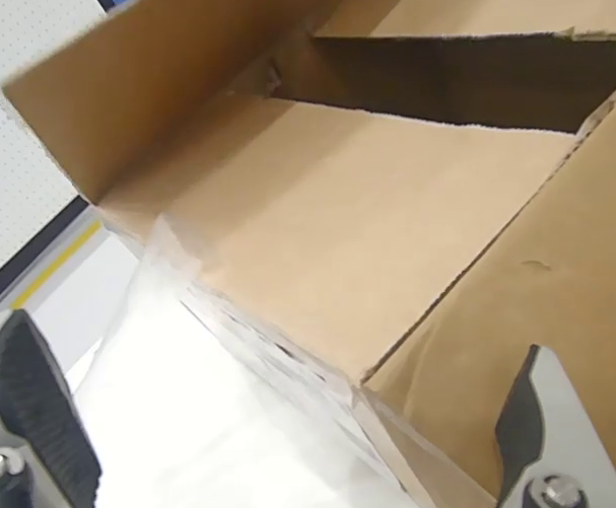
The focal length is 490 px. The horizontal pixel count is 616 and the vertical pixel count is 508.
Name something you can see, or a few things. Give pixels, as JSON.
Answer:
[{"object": "clear film", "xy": [226, 316]}]

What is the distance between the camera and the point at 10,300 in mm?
2151

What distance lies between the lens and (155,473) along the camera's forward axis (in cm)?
34.1

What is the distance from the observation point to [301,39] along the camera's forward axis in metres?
0.334

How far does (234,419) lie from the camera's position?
0.349 m

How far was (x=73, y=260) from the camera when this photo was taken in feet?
7.094

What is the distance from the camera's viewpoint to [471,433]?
0.118 metres

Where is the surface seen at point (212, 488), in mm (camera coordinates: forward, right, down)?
(315, -65, 162)

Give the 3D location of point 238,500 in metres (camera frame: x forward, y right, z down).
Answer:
(0.301, -0.045, 0.163)

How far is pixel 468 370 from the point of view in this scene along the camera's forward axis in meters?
0.123

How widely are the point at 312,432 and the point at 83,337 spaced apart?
5.408 ft

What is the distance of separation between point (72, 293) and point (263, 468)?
1.915 metres

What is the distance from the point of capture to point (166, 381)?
404 mm

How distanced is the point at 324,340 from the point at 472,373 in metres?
0.043
